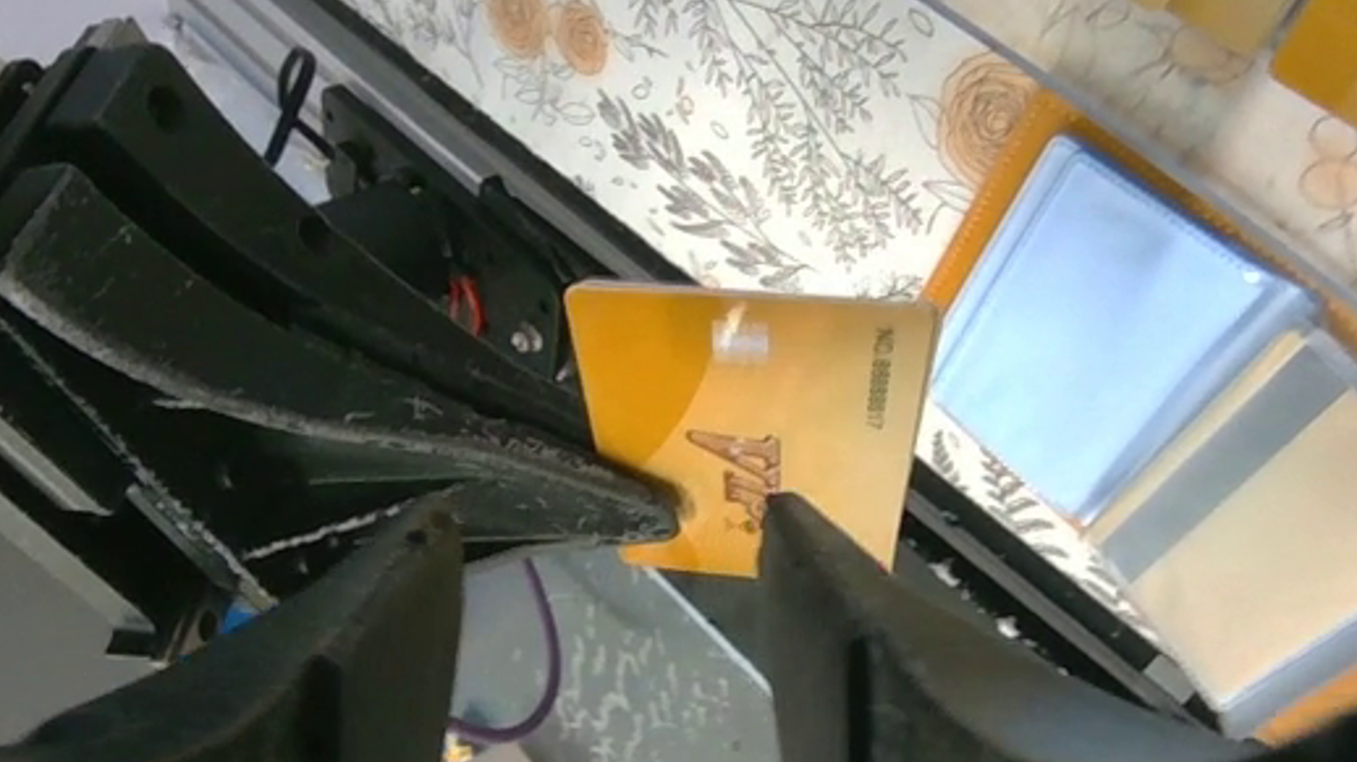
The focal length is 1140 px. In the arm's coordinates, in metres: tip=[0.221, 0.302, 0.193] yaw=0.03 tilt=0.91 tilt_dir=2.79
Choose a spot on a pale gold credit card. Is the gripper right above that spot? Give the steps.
Pale gold credit card: pixel (755, 388)
Spot straight below the gripper: (846, 384)
Gap right in the picture ≈ -0.012 m
Gap up in the picture ≈ -0.004 m
Picture right, in the arm's axes = (cos(yaw), sin(yaw)) = (cos(0.03), sin(0.03)) = (1.000, 0.030)
Picture up, in the arm's axes = (-sin(yaw), cos(yaw)) = (-0.030, 1.000)
Move = gap right × picture right + gap up × picture up = -0.012 × (1.000, 0.030) + (-0.004) × (-0.030, 1.000) = (-0.012, -0.004) m
Target = tip + move = (0.221, 0.302) + (-0.012, -0.004) = (0.209, 0.298) m
Length of the move = √((-0.012)² + (-0.004)²) = 0.013 m
Lined up (within 0.02 m)? 0.013 < 0.02, so yes
